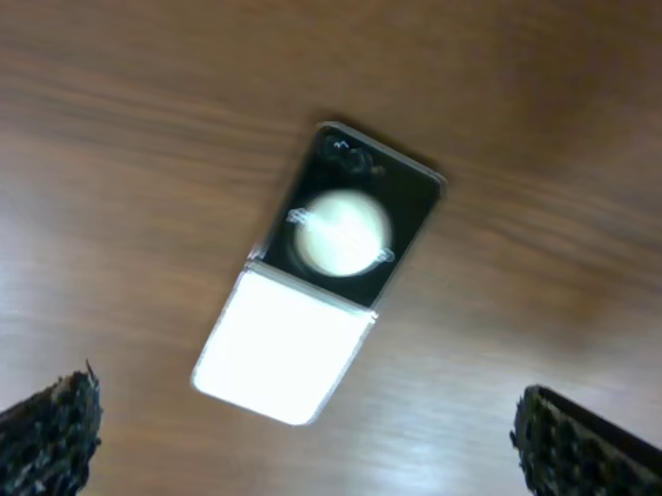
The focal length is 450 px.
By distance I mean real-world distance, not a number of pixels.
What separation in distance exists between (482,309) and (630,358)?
4.24 inches

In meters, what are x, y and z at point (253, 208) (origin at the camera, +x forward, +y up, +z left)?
(0.224, 0.020, 0.039)

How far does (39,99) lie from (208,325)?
0.136 metres

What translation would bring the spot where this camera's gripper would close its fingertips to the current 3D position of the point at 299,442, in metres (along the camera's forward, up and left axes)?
(0.183, -0.088, 0.015)

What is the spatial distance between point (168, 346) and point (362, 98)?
0.547 feet

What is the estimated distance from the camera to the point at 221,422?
26.7cm

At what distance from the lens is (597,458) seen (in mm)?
74

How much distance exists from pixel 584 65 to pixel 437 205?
0.310ft

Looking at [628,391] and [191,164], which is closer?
[191,164]

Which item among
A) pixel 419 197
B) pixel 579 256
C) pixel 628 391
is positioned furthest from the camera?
pixel 628 391

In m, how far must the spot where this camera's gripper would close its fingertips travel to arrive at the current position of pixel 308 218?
0.140

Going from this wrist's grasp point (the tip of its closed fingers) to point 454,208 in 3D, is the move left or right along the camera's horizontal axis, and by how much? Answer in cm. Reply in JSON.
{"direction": "right", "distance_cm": 6.8}

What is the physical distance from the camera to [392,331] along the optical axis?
256mm

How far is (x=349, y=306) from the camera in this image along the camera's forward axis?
24.7 cm

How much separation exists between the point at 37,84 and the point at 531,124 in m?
0.232

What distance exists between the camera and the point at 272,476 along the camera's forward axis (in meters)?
0.285

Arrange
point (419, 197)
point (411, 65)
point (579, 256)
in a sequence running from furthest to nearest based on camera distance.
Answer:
point (579, 256)
point (419, 197)
point (411, 65)

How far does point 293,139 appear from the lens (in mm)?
214

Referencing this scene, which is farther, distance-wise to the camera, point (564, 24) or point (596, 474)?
point (564, 24)

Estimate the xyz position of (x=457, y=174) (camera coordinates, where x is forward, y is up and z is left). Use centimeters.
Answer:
(22.8, 3.7, -6.3)

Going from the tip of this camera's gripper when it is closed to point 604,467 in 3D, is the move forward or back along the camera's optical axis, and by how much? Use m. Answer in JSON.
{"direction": "back", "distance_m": 0.023}

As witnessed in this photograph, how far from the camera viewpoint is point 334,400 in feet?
0.883

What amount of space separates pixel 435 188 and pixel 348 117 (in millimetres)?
57

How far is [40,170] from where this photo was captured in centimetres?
20.7

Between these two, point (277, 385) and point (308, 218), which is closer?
point (308, 218)

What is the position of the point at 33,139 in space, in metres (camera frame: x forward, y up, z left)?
(0.202, 0.050, 0.138)

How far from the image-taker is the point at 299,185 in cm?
22.1
